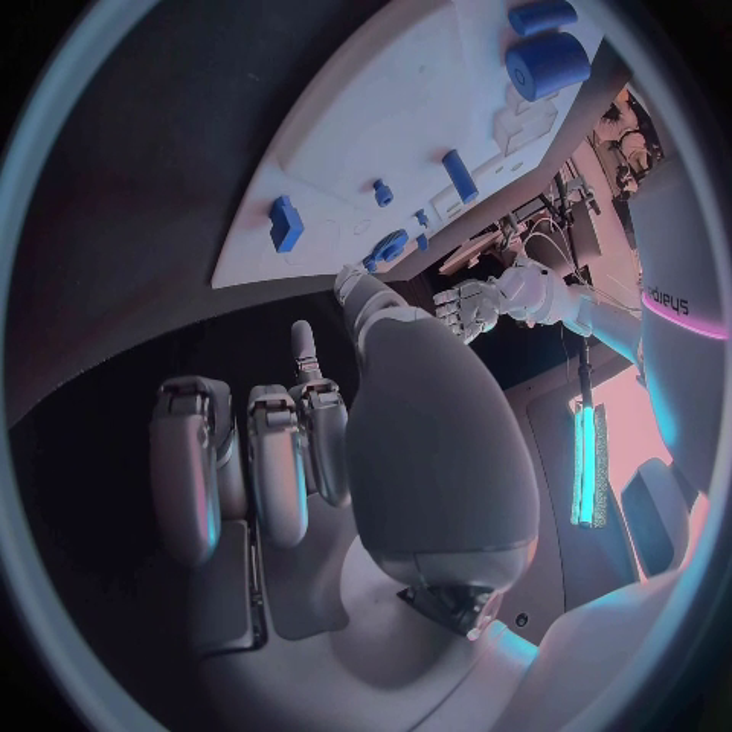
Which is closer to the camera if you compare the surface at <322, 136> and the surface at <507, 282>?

the surface at <322, 136>

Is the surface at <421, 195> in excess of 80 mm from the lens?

yes

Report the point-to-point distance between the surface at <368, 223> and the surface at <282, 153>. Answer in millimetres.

148 mm

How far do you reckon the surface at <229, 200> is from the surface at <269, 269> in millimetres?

90 mm

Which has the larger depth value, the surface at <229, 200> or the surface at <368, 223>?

the surface at <368, 223>

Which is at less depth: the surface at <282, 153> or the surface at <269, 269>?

the surface at <282, 153>

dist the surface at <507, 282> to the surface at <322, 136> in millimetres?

397 mm

